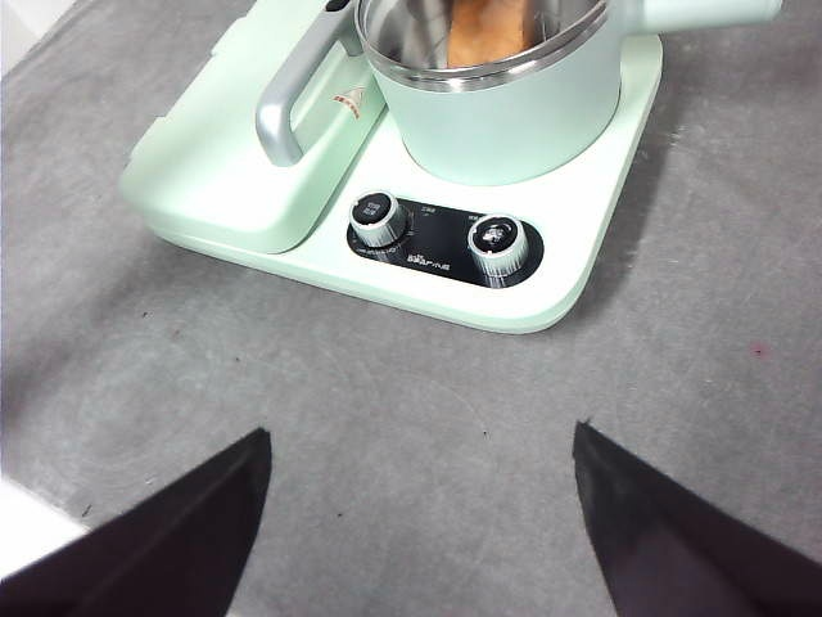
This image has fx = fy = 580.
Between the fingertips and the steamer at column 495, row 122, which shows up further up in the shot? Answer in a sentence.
In the shot, the steamer at column 495, row 122 appears further up.
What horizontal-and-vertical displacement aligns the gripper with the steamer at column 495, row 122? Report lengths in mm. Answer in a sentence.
The end effector points straight at the steamer at column 495, row 122 after shifting 42 millimetres right and 50 millimetres up.
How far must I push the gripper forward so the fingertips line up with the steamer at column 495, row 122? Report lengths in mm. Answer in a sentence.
Moving straight along its axis, the tool tip reaches the level of the steamer at column 495, row 122 after 243 millimetres.
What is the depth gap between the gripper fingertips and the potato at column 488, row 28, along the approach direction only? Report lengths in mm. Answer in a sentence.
Ignoring sideways offset, the potato at column 488, row 28 is ahead of the fingertips along the approach axis by 265 millimetres.
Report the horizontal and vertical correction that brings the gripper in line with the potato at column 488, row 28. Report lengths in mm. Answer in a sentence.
To face the potato at column 488, row 28 head-on, the hand should translate 38 millimetres right and 100 millimetres up.
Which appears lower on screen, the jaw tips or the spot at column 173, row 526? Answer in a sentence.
In the image, the spot at column 173, row 526 appears lower than the jaw tips.
